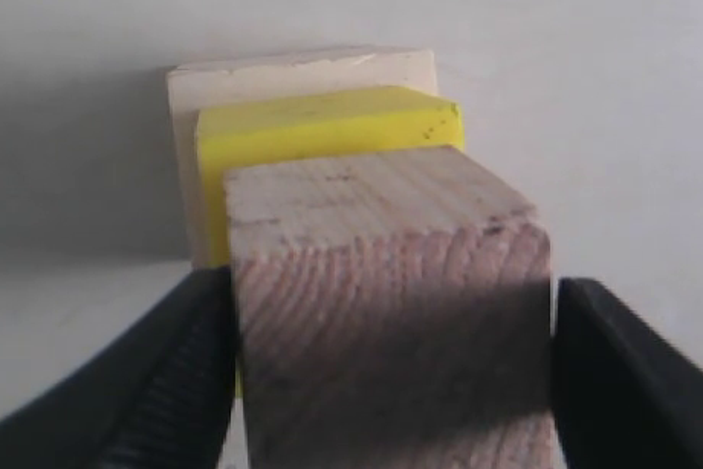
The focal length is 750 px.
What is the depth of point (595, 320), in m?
0.102
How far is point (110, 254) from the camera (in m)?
0.293
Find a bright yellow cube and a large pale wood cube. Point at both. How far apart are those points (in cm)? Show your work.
Bright yellow cube: pixel (375, 118), depth: about 16.8 cm
Large pale wood cube: pixel (391, 271), depth: about 10.5 cm
Difference in the image plane: about 2.3 cm
Depth difference = 16.8 - 10.5 = 6.3 cm
Distance = sqrt(difference in the image plane^2 + depth difference^2) = sqrt(2.3^2 + 6.3^2) = 6.7 cm
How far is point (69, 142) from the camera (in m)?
0.284
